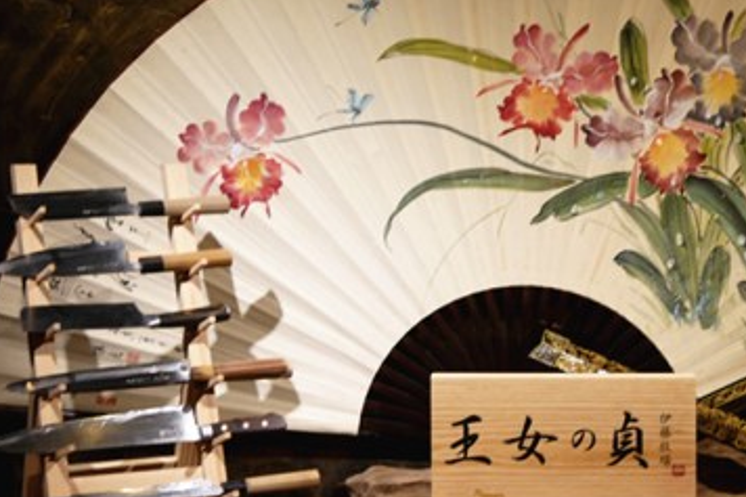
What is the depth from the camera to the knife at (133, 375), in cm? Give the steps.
Edge pixels: (7, 386), (291, 367)
Real size across the view ~ 35.3 cm
Size in pixels = sqrt((291 - 7)**2 + (386 - 367)**2) = 285 px
Focal length ~ 1890 px
Depth = focal length * real size / size in pixels = 1890 * 35.3 / 285 = 234.1 cm
